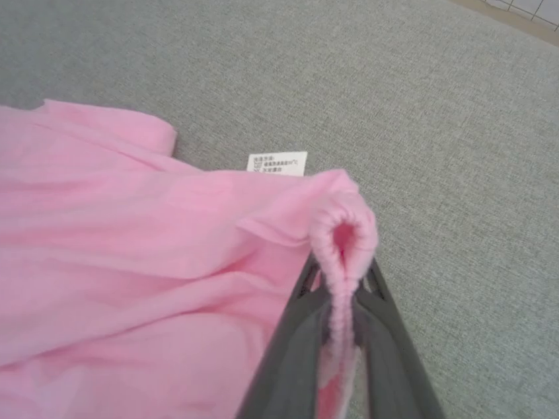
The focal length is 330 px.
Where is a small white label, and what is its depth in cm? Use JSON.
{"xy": [277, 163], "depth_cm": 18.4}
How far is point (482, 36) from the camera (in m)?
0.225
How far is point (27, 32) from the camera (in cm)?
22.0
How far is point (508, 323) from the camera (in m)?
0.150
